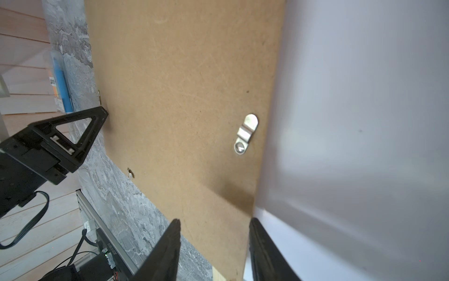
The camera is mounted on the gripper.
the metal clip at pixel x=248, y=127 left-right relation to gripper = right
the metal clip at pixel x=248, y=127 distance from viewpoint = 8.7 cm
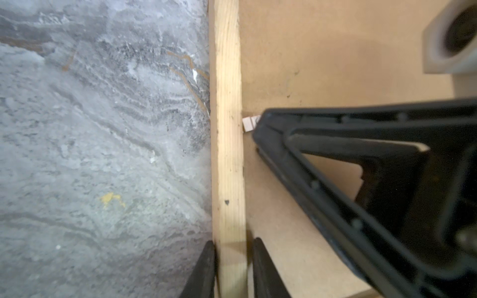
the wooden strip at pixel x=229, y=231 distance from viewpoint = 8.3 cm
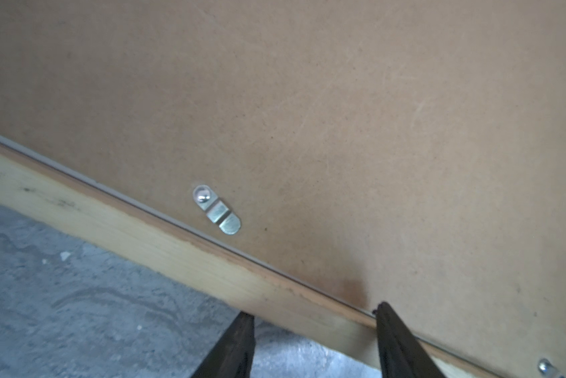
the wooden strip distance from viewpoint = 7.9 cm
